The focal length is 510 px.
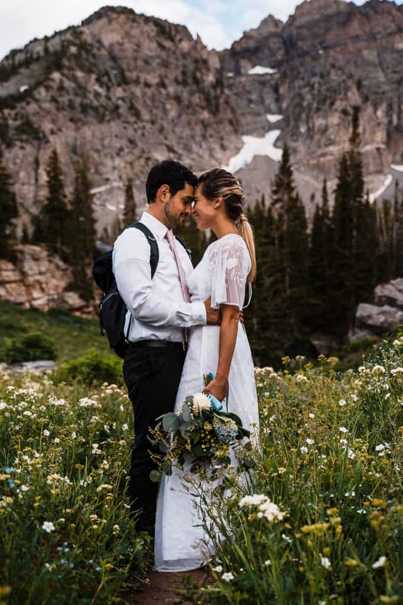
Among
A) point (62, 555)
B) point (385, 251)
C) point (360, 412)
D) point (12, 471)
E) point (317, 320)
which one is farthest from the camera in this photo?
point (385, 251)

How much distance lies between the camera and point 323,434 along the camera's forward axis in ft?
11.5

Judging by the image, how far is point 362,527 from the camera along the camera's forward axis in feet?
9.41

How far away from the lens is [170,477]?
3.78 meters

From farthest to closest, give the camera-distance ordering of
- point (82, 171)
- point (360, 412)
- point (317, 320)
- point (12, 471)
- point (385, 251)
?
point (385, 251), point (82, 171), point (317, 320), point (360, 412), point (12, 471)

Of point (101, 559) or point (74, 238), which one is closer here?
point (101, 559)

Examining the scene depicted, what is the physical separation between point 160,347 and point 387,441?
201 centimetres

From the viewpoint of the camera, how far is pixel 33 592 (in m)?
2.35

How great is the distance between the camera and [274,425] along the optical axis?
448 cm

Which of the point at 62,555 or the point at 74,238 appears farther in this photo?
the point at 74,238

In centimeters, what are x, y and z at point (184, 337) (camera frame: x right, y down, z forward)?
(-13, 28, 405)

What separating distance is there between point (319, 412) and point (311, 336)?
108 ft

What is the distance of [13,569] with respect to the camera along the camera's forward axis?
244 centimetres

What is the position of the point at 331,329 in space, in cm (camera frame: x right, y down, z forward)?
(1018, 215, 3978)

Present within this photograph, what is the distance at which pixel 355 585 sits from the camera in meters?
2.62

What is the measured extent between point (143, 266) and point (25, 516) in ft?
6.02

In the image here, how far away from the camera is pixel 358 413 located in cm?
429

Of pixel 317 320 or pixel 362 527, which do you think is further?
pixel 317 320

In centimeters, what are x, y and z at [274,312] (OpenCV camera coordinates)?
(465, 62, 3222)

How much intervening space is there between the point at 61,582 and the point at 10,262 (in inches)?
1541

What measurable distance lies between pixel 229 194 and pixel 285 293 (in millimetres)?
32839

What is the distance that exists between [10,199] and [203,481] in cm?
4175

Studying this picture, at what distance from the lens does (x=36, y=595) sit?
93.4 inches
